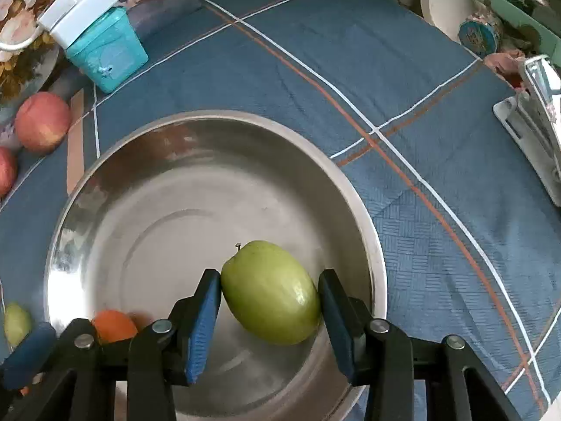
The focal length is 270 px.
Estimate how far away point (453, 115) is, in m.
0.167
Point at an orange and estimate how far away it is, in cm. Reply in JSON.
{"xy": [114, 325], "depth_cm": 13.3}
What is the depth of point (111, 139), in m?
0.211
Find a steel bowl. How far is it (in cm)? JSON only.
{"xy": [164, 152], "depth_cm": 17.9}
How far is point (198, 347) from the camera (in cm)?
7.5
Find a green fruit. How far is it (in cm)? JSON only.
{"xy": [270, 292], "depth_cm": 10.0}
